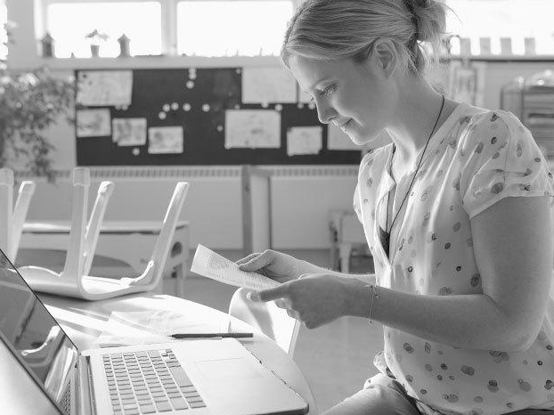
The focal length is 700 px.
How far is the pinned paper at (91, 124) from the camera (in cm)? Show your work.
Edges: (75, 122), (110, 122)
Real span ~ 25.2 cm
Span in pixels = 110 - 75 = 35 px
Distance = focal length * real span / span in pixels = 700 * 25.2 / 35 = 504.0 cm
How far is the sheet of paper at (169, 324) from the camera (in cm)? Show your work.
Edges: (109, 318), (229, 328)
Real span ~ 19.3 cm
Span in pixels = sqrt((229 - 109)**2 + (328 - 318)**2) = 120 px
Distance = focal length * real span / span in pixels = 700 * 19.3 / 120 = 112.6 cm
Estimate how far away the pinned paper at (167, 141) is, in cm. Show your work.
Edges: (148, 139), (183, 139)
Real span ~ 25.6 cm
Span in pixels = 183 - 148 = 35 px
Distance = focal length * real span / span in pixels = 700 * 25.6 / 35 = 512.0 cm
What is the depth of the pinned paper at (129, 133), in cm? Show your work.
Edges: (111, 132), (146, 132)
Real span ~ 25.2 cm
Span in pixels = 146 - 111 = 35 px
Distance = focal length * real span / span in pixels = 700 * 25.2 / 35 = 504.0 cm
